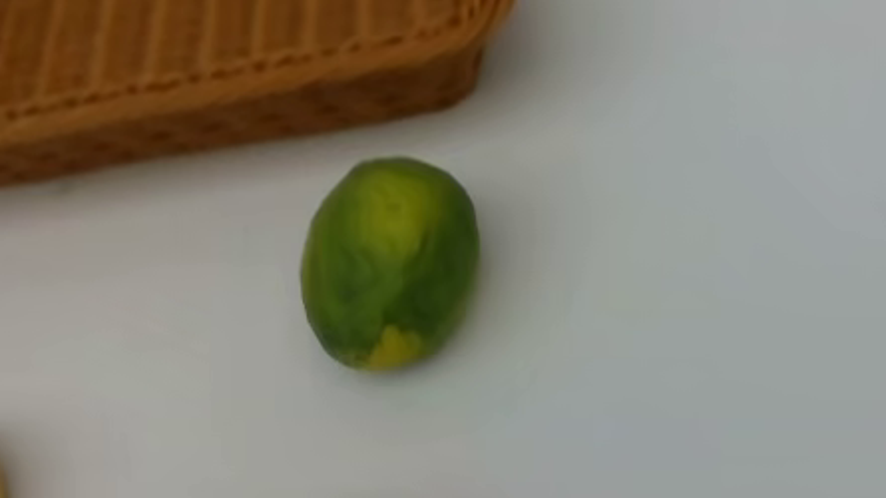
Prompt: Before I do anything, I need to know how wide the green fruit at 391,263 is. Roughly is fine. Tell me briefly.
Response: Roughly 6 cm.

Prompt: Using depth, how far is the green fruit at 391,263 from the light tan basket at 216,2? Roughly is fine. Tell me briefly.
Response: Roughly 23 cm in a straight line.

